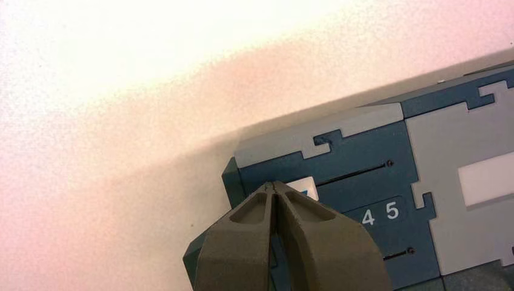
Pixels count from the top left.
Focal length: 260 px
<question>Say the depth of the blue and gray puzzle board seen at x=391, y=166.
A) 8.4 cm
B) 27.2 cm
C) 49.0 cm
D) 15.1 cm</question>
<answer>D</answer>
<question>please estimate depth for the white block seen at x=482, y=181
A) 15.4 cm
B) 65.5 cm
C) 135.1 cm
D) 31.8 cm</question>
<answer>A</answer>
